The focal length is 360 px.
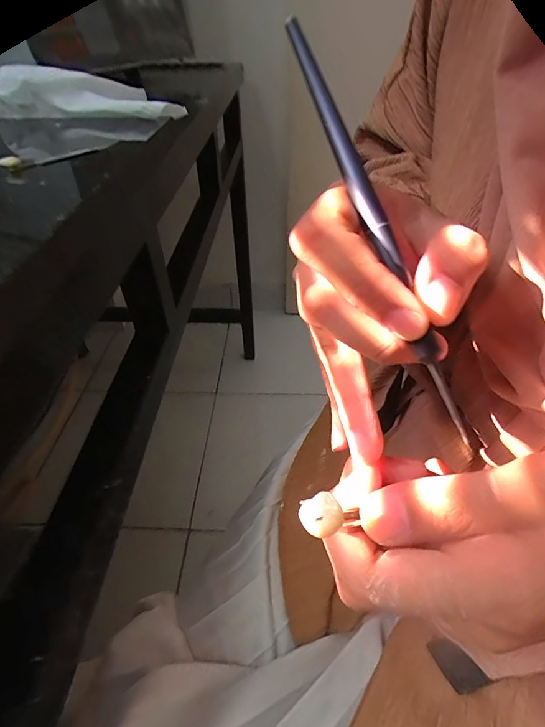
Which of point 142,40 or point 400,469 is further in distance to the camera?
point 142,40

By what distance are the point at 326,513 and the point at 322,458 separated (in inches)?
8.68

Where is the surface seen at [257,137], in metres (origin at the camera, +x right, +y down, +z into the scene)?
(-0.034, -0.503, 0.810)

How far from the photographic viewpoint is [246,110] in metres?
0.747

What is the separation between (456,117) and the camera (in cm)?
21.2

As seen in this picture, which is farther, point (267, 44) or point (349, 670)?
point (267, 44)

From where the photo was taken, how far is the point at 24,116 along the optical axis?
35.0 centimetres

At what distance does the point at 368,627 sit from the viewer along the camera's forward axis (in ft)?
0.702

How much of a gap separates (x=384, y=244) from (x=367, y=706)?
0.208 m

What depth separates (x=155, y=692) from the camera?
7.73 inches

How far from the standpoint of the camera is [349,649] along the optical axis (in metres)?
0.203

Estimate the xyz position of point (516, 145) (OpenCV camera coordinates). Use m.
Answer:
(0.093, -0.083, 0.139)

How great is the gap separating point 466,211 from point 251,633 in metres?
0.283

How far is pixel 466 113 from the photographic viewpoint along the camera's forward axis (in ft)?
0.667

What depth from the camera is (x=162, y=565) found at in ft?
2.586

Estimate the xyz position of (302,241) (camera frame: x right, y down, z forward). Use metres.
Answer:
(0.009, -0.037, 0.111)

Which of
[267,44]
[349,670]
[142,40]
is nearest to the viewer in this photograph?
[349,670]

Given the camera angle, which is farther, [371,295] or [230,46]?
[230,46]

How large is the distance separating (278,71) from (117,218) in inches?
34.25

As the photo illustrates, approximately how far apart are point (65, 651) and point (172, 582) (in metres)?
0.710

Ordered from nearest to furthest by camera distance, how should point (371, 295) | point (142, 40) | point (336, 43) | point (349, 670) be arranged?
point (371, 295), point (349, 670), point (142, 40), point (336, 43)

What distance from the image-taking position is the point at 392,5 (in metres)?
0.922

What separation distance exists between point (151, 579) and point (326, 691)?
2.329ft
